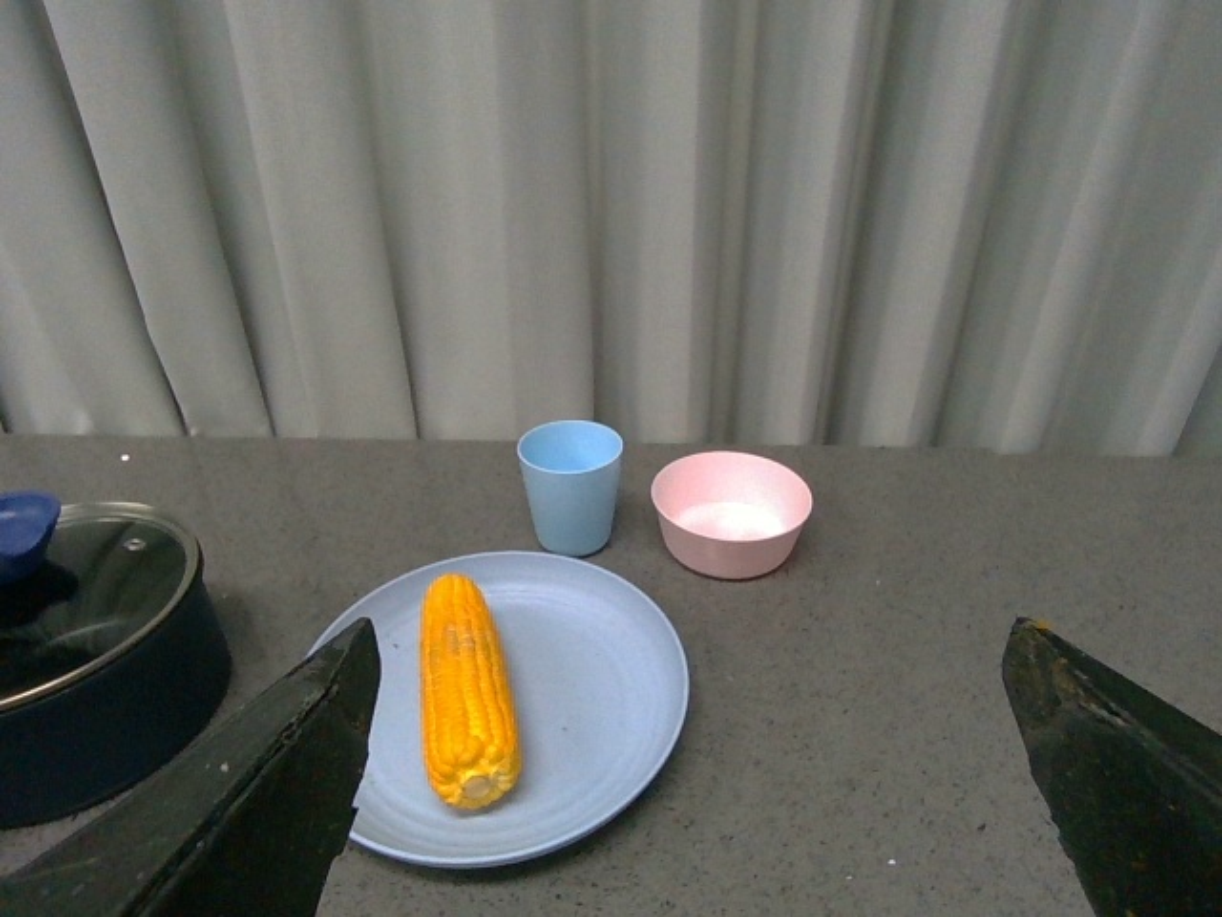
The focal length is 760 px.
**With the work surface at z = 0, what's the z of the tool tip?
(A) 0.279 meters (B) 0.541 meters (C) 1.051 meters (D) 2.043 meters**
A

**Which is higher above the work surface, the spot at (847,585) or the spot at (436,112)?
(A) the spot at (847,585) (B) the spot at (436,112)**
B

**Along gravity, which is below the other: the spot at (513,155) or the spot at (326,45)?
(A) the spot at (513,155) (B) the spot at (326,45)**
A

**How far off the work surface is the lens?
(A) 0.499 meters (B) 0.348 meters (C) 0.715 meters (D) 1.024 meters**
B

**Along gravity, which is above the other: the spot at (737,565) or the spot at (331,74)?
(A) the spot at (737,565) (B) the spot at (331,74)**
B

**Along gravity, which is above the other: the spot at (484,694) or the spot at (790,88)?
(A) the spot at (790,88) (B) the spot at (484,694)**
A

